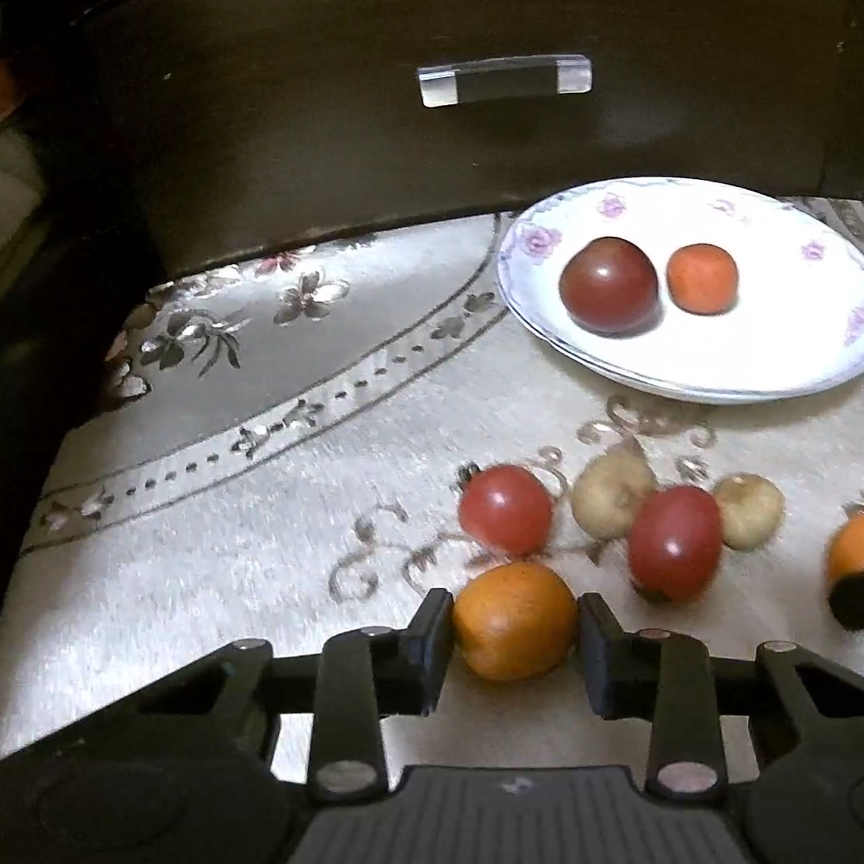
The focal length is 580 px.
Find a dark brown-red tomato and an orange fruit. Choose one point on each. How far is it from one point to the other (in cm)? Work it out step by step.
Dark brown-red tomato: pixel (608, 286), depth ≈ 22.6 cm
Orange fruit: pixel (516, 616), depth ≈ 13.5 cm
Difference in the image plane ≈ 11.5 cm
Depth difference = 22.6 - 13.5 = 9.1 cm
Straight-line distance = √(difference in the image plane² + depth difference²) = √(11.5² + 9.1²) = 14.7 cm
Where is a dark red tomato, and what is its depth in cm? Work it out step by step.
Location: (676, 532)
Edge pixels: (661, 595), (689, 485)
Size in pixels = √((689 - 661)² + (595 - 485)²) = 114 px
True size ≈ 3.4 cm
Distance = focal length × true size / size in pixels = 580 × 3.4 / 114 = 17.3 cm
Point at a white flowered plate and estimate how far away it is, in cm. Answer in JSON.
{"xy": [806, 324], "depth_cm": 24.6}
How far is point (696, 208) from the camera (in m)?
0.294
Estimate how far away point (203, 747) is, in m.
0.060
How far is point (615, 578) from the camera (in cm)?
18.2
